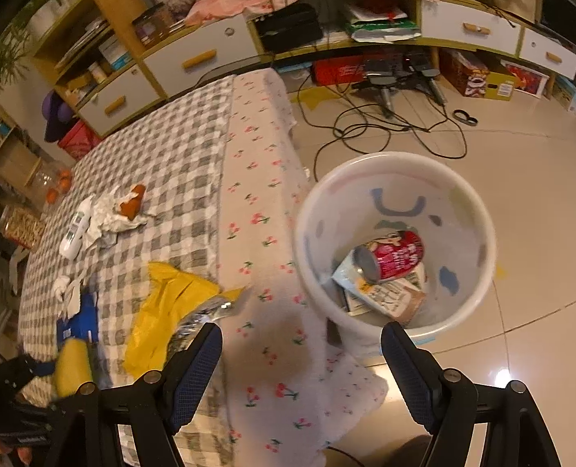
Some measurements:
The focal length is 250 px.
> Where along the depth axis is the surface at (282, 292), counting from the camera? Use a full sentence.
In this image, the depth of the surface at (282, 292) is roughly 8 inches.
> What's the distance from my viewpoint to the surface at (157, 342)? Use a full sentence.
Looking through the camera, the surface at (157, 342) is about 7 inches away.
> What's the distance from my viewpoint to the surface at (350, 124)? Use a full sentence.
The z-distance from the camera to the surface at (350, 124) is 28 inches.
> how far away is the surface at (186, 287) from the camera in this shot
Use a full sentence.
The estimated depth of the surface at (186, 287) from the camera is 8 inches.
